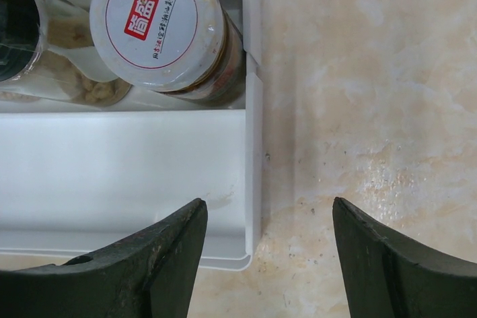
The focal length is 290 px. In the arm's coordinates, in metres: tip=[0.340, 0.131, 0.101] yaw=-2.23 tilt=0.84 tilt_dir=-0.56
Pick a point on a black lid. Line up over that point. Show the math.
Black lid: pixel (14, 30)
Spot straight below the gripper: (283, 185)
Gap right in the picture ≈ -0.119 m
Gap up in the picture ≈ 0.082 m
Picture right, in the arm's axes = (cos(yaw), sin(yaw)) = (cos(-2.23), sin(-2.23)) = (-0.612, -0.790)
Picture up, in the arm's axes = (-sin(yaw), cos(yaw)) = (0.790, -0.612)
Move = gap right × picture right + gap up × picture up = -0.119 × (-0.612, -0.790) + 0.082 × (0.790, -0.612) = (0.138, 0.044) m
Target = tip + move = (0.340, 0.131) + (0.138, 0.044) = (0.478, 0.175) m
Distance to move = √(0.138² + 0.044²) = 0.145 m
Lined up before moving (within 0.02 m)? 0.145 ≥ 0.02, so no
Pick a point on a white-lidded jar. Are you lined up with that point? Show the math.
White-lidded jar: pixel (167, 42)
Spot straight below the gripper: (283, 185)
Gap right in the picture ≈ -0.045 m
Gap up in the picture ≈ 0.076 m
Picture right, in the arm's axes = (cos(yaw), sin(yaw)) = (cos(-2.23), sin(-2.23)) = (-0.612, -0.790)
Picture up, in the arm's axes = (-sin(yaw), cos(yaw)) = (0.790, -0.612)
Move = gap right × picture right + gap up × picture up = -0.045 × (-0.612, -0.790) + 0.076 × (0.790, -0.612) = (0.088, -0.011) m
Target = tip + move = (0.340, 0.131) + (0.088, -0.011) = (0.428, 0.120) m
Distance to move = √(0.088² + (-0.011)²) = 0.089 m
Lined up (within 0.02 m)? 0.089 ≥ 0.02, so no
